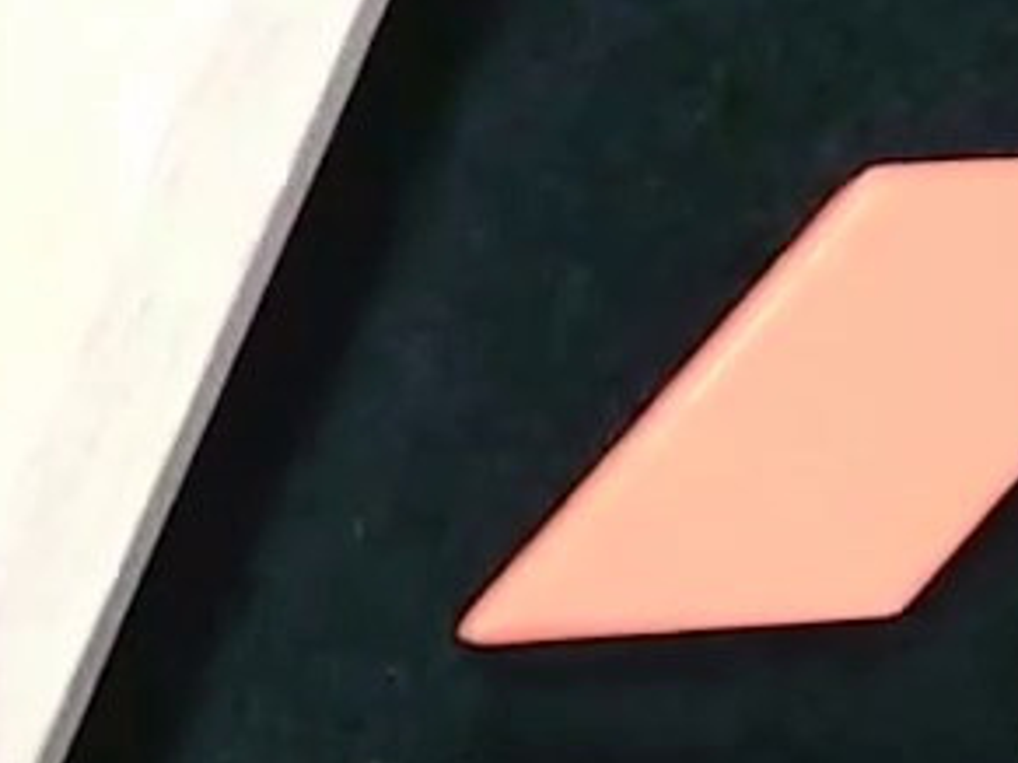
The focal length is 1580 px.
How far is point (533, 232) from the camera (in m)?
0.131
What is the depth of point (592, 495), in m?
0.129
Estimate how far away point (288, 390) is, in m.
0.130
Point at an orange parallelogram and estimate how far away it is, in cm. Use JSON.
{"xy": [953, 309], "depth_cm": 12.9}
